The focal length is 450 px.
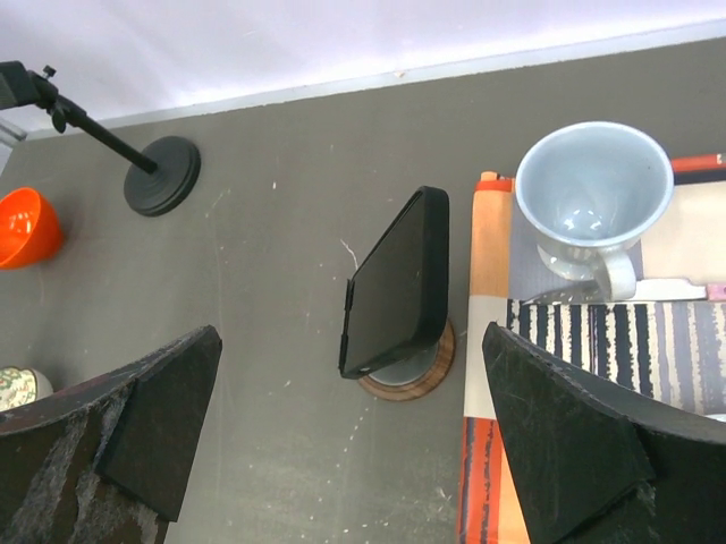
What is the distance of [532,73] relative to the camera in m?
0.42

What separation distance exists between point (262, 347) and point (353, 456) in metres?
0.14

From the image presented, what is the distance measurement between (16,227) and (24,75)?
0.28 m

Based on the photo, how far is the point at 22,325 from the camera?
572 mm

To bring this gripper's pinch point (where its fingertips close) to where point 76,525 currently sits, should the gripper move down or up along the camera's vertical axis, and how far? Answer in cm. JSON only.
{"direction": "down", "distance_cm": 2.2}

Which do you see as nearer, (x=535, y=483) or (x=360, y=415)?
(x=535, y=483)

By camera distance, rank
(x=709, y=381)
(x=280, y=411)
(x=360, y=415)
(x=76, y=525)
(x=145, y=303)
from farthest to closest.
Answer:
(x=145, y=303)
(x=280, y=411)
(x=360, y=415)
(x=709, y=381)
(x=76, y=525)

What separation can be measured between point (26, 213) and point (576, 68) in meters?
0.68

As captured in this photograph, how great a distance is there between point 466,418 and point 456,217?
17.5 cm

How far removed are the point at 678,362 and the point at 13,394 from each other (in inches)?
25.73

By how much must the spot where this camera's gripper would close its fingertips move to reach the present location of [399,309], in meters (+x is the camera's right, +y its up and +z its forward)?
(0.021, 0.004, 0.055)

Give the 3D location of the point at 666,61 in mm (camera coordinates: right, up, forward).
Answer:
(263, 186, 381)

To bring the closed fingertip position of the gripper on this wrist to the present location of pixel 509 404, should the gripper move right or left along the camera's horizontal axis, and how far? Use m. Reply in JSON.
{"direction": "right", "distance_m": 0.045}

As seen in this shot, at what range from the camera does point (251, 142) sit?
0.54m

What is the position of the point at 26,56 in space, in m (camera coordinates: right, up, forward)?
(-0.455, 0.297, 0.595)

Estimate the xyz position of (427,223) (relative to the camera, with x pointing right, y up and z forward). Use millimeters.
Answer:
(28, 22, 192)

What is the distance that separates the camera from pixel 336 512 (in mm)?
348

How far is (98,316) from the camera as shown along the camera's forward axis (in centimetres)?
52.5

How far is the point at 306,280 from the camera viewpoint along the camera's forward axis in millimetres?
435

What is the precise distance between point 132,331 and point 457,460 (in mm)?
378

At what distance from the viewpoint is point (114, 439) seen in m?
0.09

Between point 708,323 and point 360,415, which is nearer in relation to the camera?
point 708,323

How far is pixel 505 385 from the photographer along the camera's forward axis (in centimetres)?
12.9

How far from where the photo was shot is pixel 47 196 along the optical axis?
658 mm

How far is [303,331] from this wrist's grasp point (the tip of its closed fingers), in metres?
0.27

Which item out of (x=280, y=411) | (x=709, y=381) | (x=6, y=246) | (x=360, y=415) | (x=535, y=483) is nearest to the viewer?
(x=535, y=483)

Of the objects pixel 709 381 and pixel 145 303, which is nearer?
pixel 709 381
